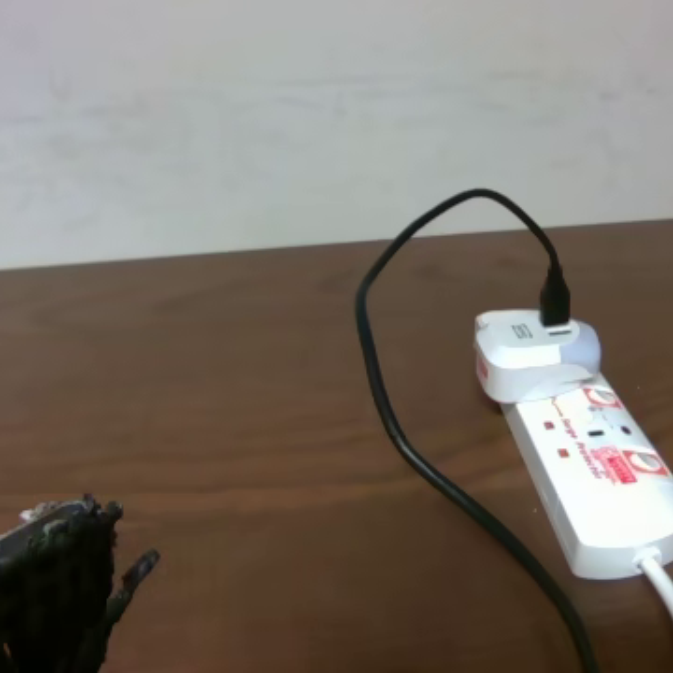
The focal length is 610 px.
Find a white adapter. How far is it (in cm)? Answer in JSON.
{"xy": [539, 357], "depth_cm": 34.4}
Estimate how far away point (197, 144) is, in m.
0.56
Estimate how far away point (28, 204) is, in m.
0.57
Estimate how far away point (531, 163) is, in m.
0.60
